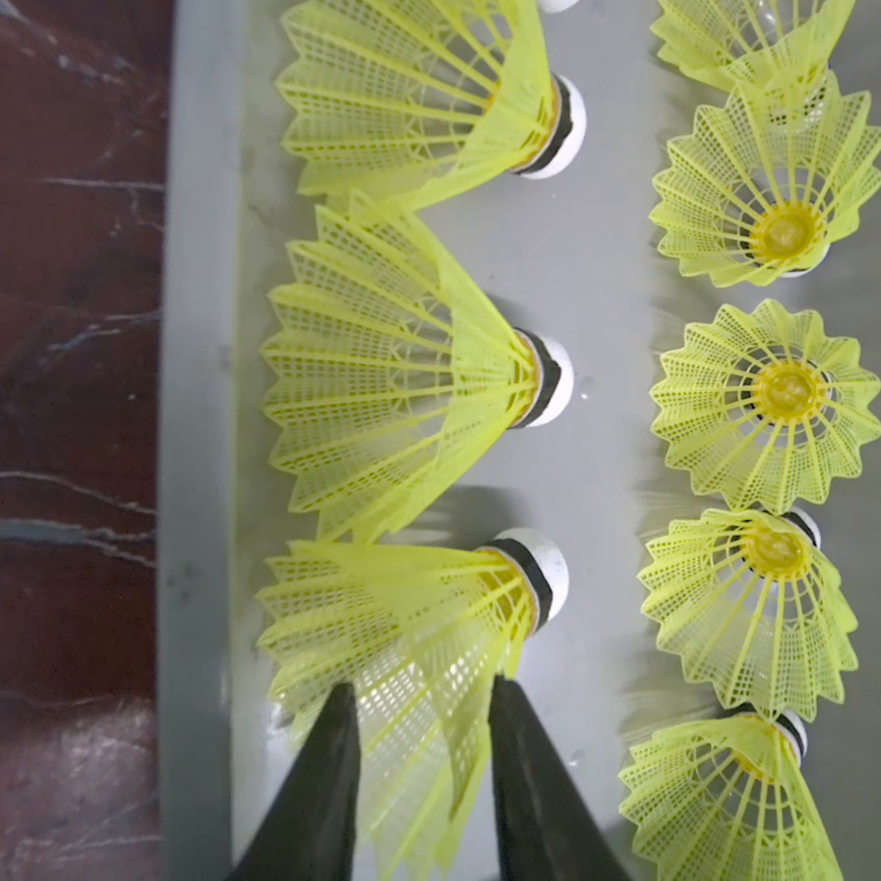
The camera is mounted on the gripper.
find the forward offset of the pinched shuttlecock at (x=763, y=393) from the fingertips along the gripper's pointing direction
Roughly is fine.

5 in.

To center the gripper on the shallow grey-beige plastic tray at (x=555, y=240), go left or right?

Right.

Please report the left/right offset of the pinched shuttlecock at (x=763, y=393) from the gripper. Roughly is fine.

Right by 5 in.

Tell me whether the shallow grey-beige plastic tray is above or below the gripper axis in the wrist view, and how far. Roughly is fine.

Up by 2 in.

